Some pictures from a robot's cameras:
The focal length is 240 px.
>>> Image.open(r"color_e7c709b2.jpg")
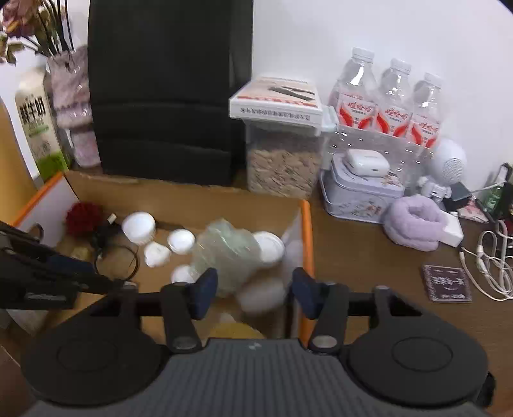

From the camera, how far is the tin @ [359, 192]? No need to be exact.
29cm.
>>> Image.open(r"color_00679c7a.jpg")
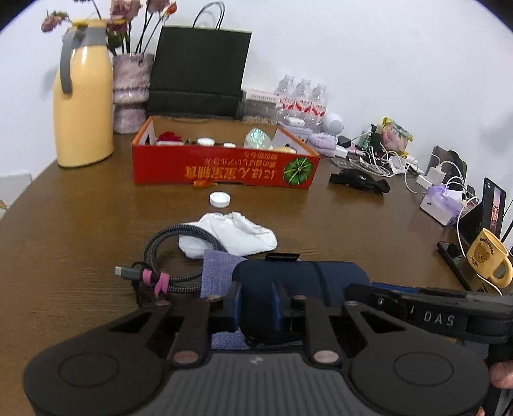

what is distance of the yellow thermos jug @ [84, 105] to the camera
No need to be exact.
31cm.
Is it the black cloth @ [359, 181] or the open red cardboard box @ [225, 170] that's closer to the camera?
The open red cardboard box.
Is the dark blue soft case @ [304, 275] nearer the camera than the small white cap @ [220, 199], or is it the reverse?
The dark blue soft case.
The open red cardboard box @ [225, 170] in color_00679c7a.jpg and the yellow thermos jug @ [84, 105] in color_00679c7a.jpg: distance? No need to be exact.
31cm.
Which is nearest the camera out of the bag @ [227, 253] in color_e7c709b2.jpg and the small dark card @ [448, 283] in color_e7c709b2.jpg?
The bag.
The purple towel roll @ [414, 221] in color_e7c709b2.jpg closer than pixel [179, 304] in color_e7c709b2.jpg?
No.
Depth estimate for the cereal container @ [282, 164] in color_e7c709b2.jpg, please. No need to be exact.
31cm.
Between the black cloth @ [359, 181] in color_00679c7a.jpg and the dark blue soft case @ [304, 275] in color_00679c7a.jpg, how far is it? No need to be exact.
40cm.
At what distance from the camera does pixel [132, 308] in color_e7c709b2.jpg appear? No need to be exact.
7cm.
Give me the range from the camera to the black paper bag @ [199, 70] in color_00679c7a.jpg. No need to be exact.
52cm.
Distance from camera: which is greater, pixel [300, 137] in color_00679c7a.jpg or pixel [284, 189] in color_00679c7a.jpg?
Pixel [300, 137] in color_00679c7a.jpg.
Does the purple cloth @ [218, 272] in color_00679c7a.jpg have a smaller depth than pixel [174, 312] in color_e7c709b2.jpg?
No.
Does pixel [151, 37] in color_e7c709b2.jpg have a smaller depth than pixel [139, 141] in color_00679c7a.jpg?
Yes.
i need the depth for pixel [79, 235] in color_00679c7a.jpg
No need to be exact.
24cm.
